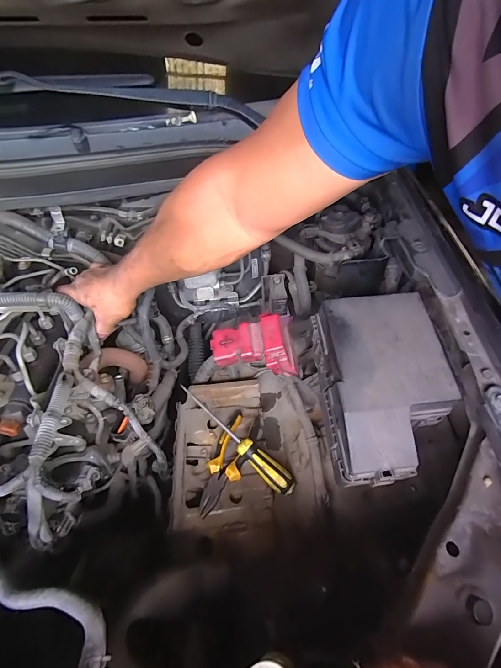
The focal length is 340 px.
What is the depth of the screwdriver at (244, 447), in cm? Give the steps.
Opposite edges: (184, 386), (290, 493)
Real size across the view ~ 25.1 cm
Apparent size = sqrt((290 - 184)**2 + (493 - 386)**2) = 151 px
Distance from the camera = focal length * real size / apparent size = 340 * 25.1 / 151 = 56.5 cm
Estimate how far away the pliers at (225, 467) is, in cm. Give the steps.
Opposite edges: (241, 414), (202, 518)
Real size across the view ~ 18.2 cm
Apparent size = sqrt((241 - 202)**2 + (518 - 414)**2) = 111 px
Distance from the camera = focal length * real size / apparent size = 340 * 18.2 / 111 = 55.7 cm
